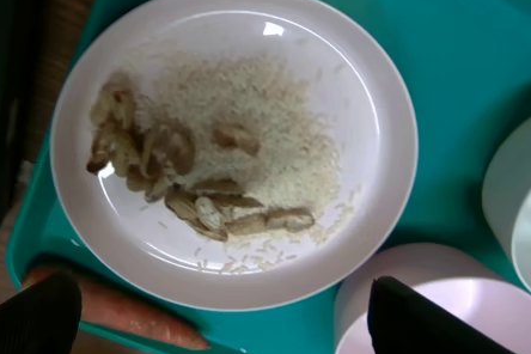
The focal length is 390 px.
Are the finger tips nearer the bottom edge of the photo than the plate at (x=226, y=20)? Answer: yes
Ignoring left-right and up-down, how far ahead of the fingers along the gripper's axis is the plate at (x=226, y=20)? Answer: 121 millimetres
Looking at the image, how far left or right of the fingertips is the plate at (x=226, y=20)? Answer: right by 1 millimetre
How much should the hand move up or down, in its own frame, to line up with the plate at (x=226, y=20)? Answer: up by 48 millimetres
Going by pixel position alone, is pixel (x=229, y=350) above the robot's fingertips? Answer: no
